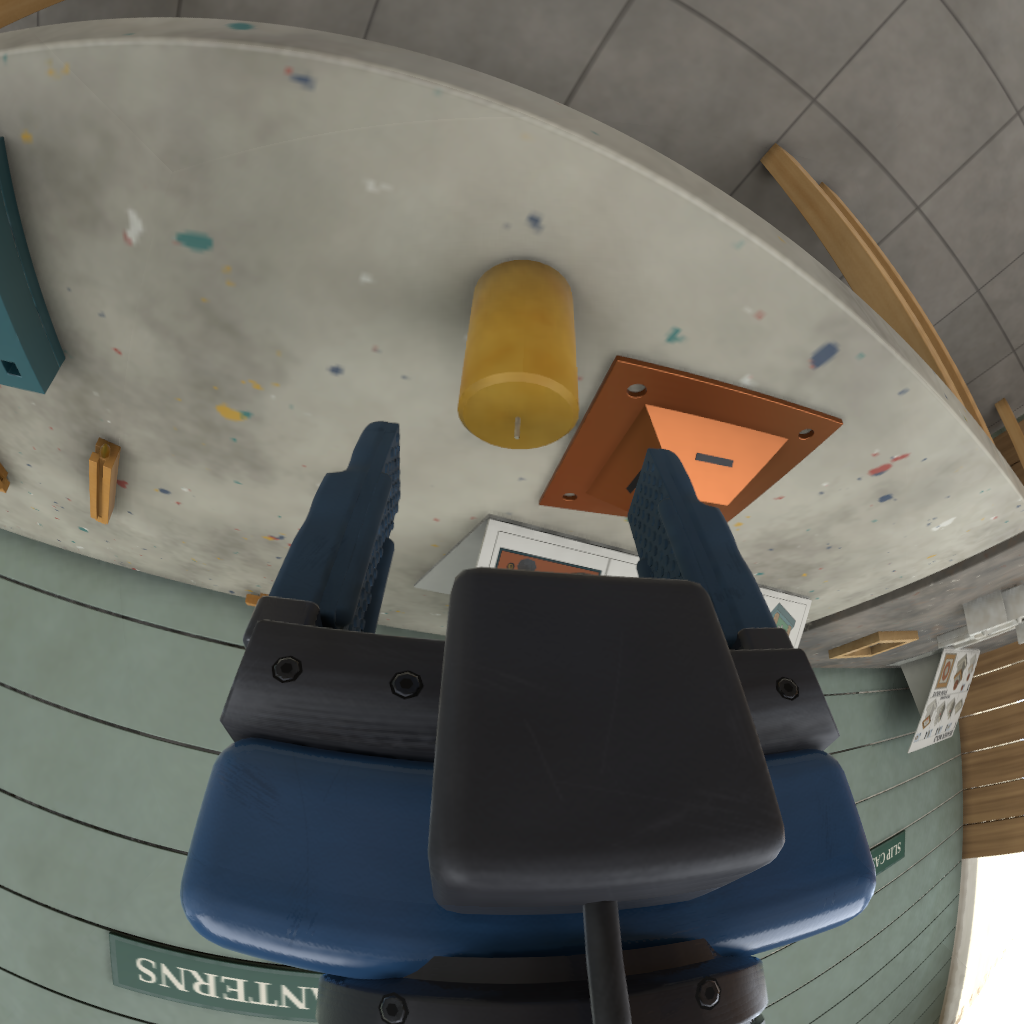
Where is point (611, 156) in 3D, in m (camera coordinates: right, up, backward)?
(0.033, 0.116, -0.134)

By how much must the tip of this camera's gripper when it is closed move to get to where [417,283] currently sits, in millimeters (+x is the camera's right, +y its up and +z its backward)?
(-41, 79, -28)

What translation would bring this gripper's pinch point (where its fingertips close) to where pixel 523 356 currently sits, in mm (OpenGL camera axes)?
(1, 35, 10)

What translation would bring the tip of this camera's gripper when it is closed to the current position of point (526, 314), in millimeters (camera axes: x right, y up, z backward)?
(2, 53, 0)

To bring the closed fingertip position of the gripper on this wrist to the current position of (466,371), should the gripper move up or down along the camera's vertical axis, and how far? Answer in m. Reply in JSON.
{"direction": "up", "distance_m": 0.033}

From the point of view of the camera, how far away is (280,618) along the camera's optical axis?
8.2 centimetres

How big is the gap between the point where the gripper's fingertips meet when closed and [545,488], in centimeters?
17.1

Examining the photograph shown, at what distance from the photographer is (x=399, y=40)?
1.973 feet

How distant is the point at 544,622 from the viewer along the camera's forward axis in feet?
0.167

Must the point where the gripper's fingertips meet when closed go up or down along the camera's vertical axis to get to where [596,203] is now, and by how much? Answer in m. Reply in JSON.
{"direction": "up", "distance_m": 0.094}

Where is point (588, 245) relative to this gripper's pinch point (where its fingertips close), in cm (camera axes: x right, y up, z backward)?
(2.6, 8.6, -0.9)

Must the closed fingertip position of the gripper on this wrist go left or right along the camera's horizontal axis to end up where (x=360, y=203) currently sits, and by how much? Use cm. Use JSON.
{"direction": "left", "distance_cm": 5.7}

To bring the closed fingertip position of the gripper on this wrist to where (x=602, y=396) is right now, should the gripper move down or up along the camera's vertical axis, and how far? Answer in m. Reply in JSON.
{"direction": "up", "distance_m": 0.044}

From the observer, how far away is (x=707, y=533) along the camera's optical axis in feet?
0.389

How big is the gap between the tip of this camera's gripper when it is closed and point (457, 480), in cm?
17.1

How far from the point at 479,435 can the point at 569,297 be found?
0.064 m

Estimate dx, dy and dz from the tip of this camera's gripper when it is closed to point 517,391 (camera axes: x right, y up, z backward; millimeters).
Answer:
(-1, 24, 8)

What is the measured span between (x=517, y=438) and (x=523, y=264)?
0.229 feet

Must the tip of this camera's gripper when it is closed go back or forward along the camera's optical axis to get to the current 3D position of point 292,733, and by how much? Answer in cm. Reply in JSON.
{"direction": "back", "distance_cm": 10.0}

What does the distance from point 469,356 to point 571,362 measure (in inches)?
1.33
